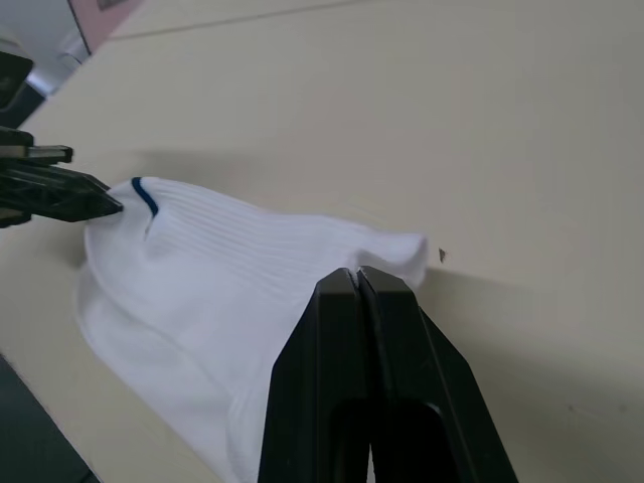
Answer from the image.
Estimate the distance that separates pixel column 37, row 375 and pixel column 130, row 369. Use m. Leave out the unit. 0.094
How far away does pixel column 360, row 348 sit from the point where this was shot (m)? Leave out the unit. 0.064
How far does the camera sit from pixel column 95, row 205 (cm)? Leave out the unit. 24.9
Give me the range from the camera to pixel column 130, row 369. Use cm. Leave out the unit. 20.9
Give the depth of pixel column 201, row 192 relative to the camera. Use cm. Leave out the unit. 21.6
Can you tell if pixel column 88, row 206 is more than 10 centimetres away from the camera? Yes.
